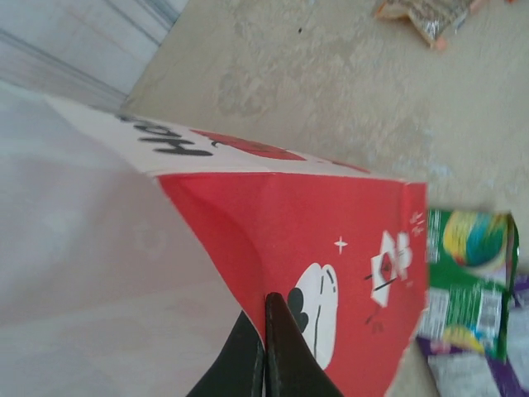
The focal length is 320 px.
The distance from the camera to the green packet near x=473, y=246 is thirty centimetres.
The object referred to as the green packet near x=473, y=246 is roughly thirteen centimetres long.
